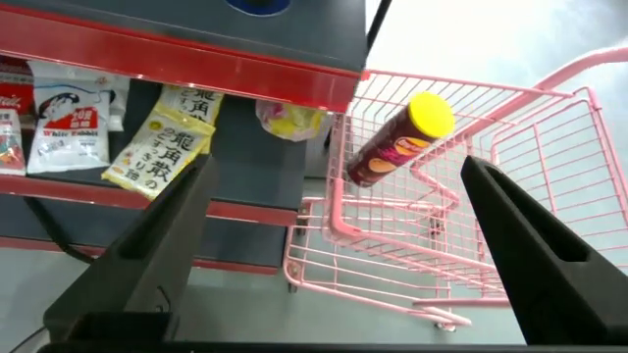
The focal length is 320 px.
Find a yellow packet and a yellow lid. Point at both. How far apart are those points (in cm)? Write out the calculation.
Yellow packet: pixel (171, 138), depth ≈ 62.8 cm
Yellow lid: pixel (430, 113), depth ≈ 41.6 cm
Offset in the image plane ≈ 42.5 cm
Depth offset = 62.8 − 41.6 = 21.2 cm
Distance = √(offset in the image plane² + depth offset²) = √(42.5² + 21.2²) = 47.5 cm
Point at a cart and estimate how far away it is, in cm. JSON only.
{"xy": [374, 265], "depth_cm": 113.6}
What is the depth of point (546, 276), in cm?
7.6
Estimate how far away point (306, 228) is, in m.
1.09
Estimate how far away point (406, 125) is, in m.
0.42
